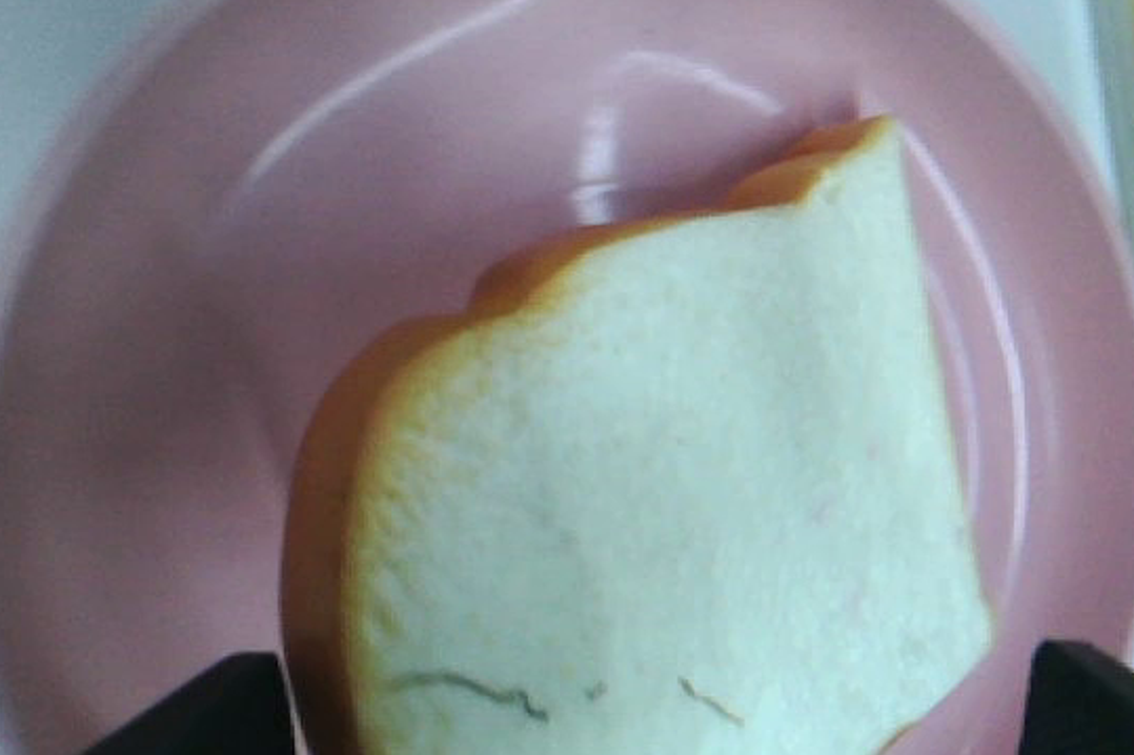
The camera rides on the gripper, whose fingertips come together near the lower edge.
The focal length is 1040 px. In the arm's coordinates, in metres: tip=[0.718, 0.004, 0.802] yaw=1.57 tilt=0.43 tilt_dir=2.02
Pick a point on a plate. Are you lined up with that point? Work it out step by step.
Plate: at (297, 173)
Where the gripper would land: (508, 567)
Offset right in the picture ≈ -0.031 m
Offset up in the picture ≈ 0.064 m
Picture right, in the arm's axes = (cos(yaw), sin(yaw)) = (cos(1.57), sin(1.57)) = (0.001, 1.000)
Picture up, in the arm's axes = (-sin(yaw), cos(yaw)) = (-1.000, 0.001)
Move = offset right · picture right + offset up · picture up = -0.031 · (0.001, 1.000) + 0.064 · (-1.000, 0.001) = (-0.064, -0.031) m
Goal = tip + move = (0.718, 0.004) + (-0.064, -0.031) = (0.654, -0.027) m
Length of the move = √((-0.064)² + (-0.031)²) = 0.071 m
Lined up (within 0.02 m)? 0.071 ≥ 0.02, so no
